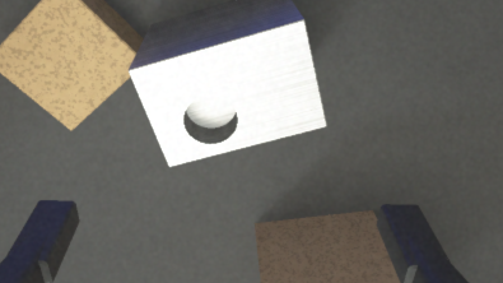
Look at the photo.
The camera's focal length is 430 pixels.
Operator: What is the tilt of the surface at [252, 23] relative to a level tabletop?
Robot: 90°
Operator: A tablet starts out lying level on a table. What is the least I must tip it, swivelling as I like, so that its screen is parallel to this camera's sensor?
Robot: 31°
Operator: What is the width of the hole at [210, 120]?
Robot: 2.6cm
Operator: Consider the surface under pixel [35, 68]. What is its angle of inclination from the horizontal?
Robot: 0°
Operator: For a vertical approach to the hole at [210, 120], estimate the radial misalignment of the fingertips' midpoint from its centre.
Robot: 2.0cm
